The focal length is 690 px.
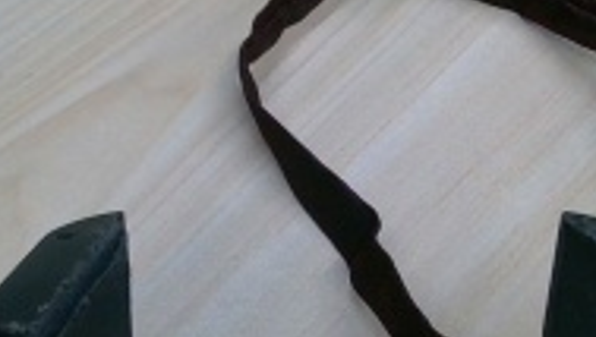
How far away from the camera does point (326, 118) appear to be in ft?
0.619

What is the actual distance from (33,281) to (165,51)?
0.136 m

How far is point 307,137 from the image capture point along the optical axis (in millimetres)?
185

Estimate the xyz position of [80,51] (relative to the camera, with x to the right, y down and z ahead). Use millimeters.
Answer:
(-65, -35, 205)

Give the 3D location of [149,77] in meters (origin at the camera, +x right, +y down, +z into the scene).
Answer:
(-0.043, -0.026, 0.199)

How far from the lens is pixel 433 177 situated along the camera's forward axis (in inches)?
6.96

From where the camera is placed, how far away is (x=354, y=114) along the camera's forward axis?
18.9 cm

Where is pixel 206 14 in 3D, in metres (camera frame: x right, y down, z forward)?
(-0.028, -0.047, 0.212)

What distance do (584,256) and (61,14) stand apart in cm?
17.7

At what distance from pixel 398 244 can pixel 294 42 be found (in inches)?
2.82

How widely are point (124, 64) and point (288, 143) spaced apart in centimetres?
5.9

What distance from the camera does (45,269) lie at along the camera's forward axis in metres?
0.080

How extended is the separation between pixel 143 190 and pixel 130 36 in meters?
0.056

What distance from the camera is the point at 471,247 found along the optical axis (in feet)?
0.543

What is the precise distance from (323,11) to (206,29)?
3.6 cm

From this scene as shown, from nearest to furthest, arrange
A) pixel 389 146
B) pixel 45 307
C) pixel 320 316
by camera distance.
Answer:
pixel 45 307 < pixel 320 316 < pixel 389 146

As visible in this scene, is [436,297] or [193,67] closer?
[436,297]

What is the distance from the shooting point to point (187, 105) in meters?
0.192

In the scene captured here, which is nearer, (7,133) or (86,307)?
(86,307)

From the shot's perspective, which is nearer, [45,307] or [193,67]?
[45,307]

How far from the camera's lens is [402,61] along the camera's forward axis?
0.653 feet

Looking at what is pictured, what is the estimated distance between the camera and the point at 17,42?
0.684ft

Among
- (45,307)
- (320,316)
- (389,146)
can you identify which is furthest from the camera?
(389,146)
